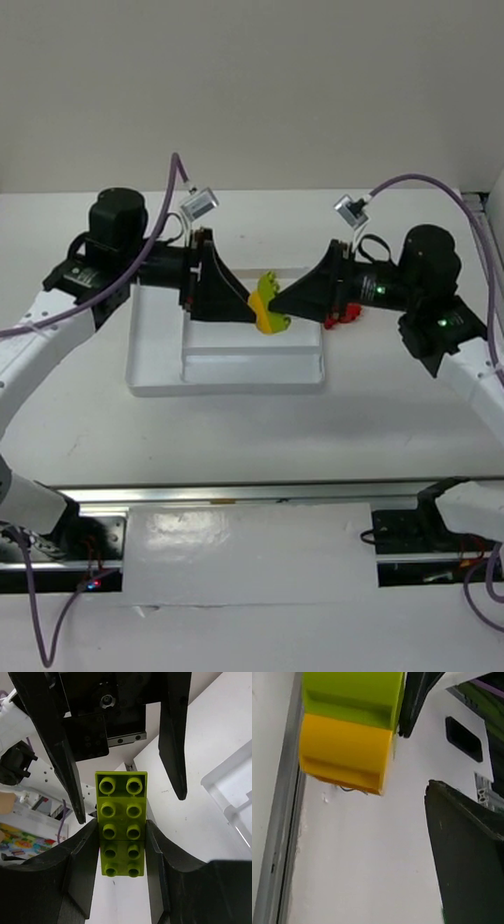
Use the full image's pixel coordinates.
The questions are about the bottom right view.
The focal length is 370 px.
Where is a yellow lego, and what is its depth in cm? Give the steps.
Position in the image: (346, 751)
Endpoints: (300, 745), (387, 763)
Apparent span = √((387 - 300)² + (763 - 745)²) = 89 px
Real span ≈ 3.0 cm
Depth = focal length × real span / apparent span = 370 × 3.0 / 89 = 12.5 cm
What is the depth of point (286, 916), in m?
0.446
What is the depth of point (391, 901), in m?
0.575
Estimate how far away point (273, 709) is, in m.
0.560
